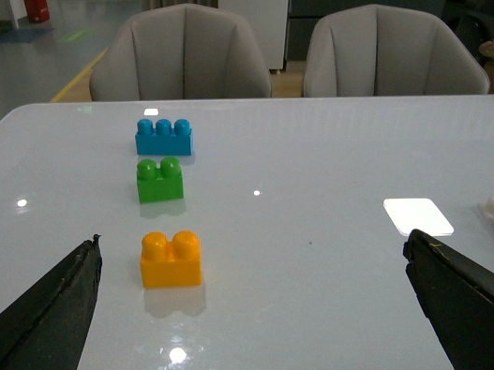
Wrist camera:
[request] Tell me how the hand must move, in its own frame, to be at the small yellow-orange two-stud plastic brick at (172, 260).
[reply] left: 4.5 centimeters, down: 21.4 centimeters and forward: 19.9 centimeters
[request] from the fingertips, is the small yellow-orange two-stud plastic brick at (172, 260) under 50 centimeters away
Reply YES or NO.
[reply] YES
